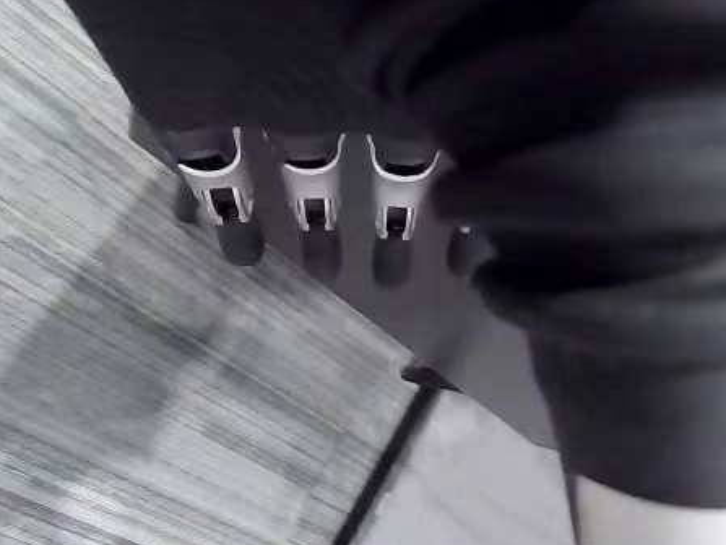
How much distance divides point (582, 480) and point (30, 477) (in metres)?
0.63

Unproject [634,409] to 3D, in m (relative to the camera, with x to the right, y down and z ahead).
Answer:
(0.032, 0.016, 0.055)

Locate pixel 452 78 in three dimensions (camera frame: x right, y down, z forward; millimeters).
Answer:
(10, -21, 56)

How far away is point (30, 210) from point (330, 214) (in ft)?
1.72

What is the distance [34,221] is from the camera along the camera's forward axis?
549 millimetres

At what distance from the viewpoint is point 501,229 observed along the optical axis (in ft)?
0.19

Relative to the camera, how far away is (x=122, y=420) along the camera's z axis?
570 millimetres

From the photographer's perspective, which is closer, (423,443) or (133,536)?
(133,536)

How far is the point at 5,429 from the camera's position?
51.7cm

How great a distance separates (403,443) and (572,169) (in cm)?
70.9

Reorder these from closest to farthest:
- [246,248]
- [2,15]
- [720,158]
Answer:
[720,158], [246,248], [2,15]

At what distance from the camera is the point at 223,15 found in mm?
68

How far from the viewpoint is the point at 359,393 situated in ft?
2.36

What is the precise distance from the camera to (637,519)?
0.191 feet

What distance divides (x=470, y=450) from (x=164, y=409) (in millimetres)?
382

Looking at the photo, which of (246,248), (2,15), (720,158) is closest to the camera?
(720,158)

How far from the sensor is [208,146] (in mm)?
124

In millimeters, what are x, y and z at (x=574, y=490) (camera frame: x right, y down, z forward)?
(30, 31, 67)

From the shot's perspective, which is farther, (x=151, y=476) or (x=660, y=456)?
(x=151, y=476)

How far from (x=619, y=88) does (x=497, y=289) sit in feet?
0.09

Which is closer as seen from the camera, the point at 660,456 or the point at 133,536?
the point at 660,456

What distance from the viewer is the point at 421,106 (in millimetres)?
63

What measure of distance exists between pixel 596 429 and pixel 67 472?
63.4 cm
